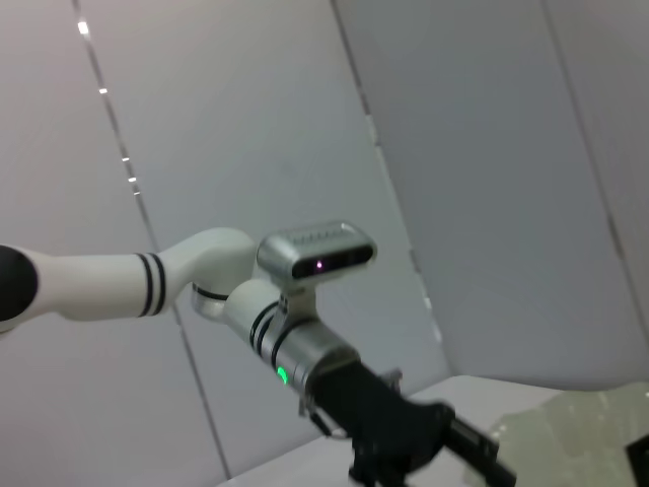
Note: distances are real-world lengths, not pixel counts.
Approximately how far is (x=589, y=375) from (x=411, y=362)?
0.323 m

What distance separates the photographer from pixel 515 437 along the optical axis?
602 millimetres

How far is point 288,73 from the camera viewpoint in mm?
1001

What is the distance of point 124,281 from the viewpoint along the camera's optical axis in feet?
1.691

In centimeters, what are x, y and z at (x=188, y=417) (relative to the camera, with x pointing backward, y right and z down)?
(-91.2, -21.1, 25.5)

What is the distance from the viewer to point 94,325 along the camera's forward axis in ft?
2.877

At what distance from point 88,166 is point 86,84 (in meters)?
0.120

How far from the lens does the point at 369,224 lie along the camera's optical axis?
102.7 cm

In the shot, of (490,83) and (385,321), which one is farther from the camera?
(385,321)

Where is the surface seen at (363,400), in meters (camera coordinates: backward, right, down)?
(-0.463, 0.024, 0.117)

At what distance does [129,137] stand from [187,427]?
437mm

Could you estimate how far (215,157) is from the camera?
952 mm

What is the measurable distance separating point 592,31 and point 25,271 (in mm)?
573

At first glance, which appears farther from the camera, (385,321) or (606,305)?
(385,321)

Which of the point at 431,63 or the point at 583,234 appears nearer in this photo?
the point at 583,234

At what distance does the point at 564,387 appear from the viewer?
81.9cm

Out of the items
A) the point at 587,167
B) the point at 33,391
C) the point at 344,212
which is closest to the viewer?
the point at 587,167

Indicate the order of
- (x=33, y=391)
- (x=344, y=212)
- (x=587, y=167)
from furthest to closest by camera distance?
(x=344, y=212), (x=33, y=391), (x=587, y=167)

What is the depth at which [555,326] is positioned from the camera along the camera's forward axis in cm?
80.3

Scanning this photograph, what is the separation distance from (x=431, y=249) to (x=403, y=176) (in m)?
0.128

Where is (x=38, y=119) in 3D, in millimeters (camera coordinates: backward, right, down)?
(-872, -413, -177)

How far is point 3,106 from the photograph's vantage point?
2.819ft

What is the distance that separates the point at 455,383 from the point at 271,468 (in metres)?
0.325
